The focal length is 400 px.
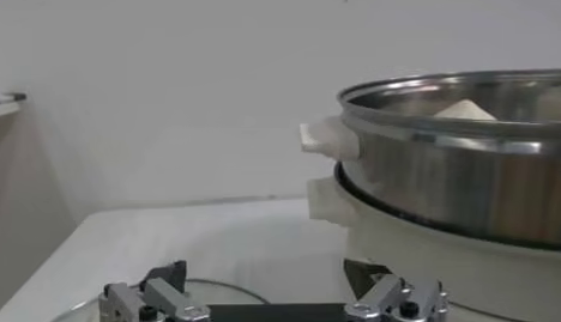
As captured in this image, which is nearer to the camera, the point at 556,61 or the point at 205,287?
the point at 205,287

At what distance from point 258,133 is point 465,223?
18.91 inches

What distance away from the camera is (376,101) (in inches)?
17.17

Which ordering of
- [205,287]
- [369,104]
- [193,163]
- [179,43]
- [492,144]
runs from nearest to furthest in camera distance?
[492,144], [369,104], [205,287], [179,43], [193,163]

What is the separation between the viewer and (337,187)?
1.163ft

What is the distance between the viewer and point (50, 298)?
45.7 cm

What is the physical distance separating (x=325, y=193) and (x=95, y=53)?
0.500 meters

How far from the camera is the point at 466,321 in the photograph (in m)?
0.270

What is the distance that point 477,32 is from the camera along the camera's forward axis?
0.674 meters

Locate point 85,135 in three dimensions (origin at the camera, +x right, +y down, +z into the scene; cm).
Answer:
(-35.2, -4.6, 68.5)

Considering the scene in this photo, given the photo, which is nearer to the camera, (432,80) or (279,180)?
(432,80)

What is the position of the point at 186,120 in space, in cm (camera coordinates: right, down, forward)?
(-16.7, -7.1, 68.8)

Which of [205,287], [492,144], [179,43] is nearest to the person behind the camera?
[492,144]

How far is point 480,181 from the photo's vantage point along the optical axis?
0.246m

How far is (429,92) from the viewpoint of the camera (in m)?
0.460

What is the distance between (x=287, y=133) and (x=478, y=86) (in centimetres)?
31.9

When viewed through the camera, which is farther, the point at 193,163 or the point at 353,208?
the point at 193,163

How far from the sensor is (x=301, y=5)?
64.6 centimetres

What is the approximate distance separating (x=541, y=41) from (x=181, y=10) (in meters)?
0.582

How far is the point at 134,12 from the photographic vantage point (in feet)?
2.078

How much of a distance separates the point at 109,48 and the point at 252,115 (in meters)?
0.265

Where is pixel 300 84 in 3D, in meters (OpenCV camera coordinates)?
(0.031, -0.129, 0.681)

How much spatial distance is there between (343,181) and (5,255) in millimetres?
748
